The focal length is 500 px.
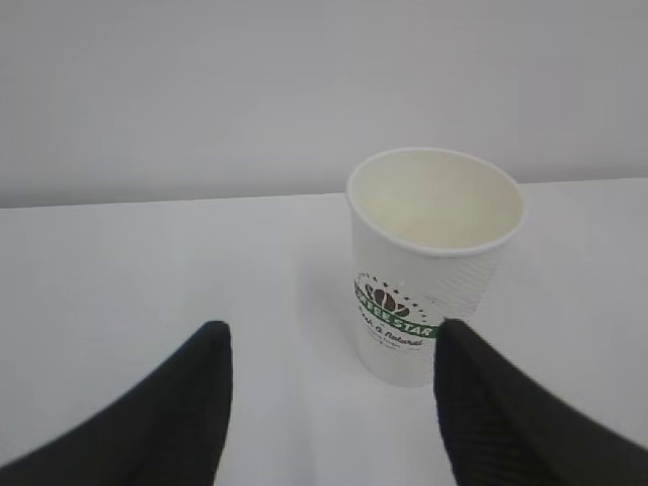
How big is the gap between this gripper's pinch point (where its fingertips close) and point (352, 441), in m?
0.160

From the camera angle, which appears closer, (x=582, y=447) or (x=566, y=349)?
(x=582, y=447)

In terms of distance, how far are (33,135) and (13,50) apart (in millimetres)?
68

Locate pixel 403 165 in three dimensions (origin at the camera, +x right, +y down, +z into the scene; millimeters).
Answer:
(43, -33, 271)

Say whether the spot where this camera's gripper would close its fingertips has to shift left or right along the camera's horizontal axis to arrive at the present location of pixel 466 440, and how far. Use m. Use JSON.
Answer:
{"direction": "right", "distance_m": 0.027}

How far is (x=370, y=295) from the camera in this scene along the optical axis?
0.809 feet

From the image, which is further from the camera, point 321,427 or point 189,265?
point 189,265

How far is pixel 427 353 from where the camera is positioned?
0.863ft

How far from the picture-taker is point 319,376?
290 mm

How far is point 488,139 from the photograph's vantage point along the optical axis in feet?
1.487

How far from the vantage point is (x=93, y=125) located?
0.393 m

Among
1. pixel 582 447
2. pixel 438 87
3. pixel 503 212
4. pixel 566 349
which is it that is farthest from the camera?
pixel 438 87

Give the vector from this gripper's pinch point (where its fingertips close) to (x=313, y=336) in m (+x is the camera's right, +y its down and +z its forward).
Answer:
(-0.009, 0.037, 0.192)

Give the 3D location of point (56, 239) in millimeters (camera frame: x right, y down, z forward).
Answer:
(-201, 10, 378)

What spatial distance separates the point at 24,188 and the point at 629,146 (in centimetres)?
54.7

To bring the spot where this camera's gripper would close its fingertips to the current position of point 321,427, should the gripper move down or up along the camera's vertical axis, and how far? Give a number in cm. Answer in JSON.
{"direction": "down", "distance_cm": 7.4}

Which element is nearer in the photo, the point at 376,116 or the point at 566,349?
the point at 566,349

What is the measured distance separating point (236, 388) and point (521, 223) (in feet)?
0.577

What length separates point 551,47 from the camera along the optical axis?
0.402 m

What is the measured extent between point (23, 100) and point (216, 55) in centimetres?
14.7

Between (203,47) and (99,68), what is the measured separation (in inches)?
3.01

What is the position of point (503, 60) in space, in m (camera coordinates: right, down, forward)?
(0.144, -0.134, 0.404)

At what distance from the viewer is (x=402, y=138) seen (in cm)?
43.9

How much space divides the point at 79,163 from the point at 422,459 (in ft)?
1.123

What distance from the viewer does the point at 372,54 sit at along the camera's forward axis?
385 millimetres

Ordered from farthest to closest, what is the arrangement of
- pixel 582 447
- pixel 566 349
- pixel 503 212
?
pixel 566 349 > pixel 503 212 > pixel 582 447

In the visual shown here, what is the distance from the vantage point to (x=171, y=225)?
0.398 metres
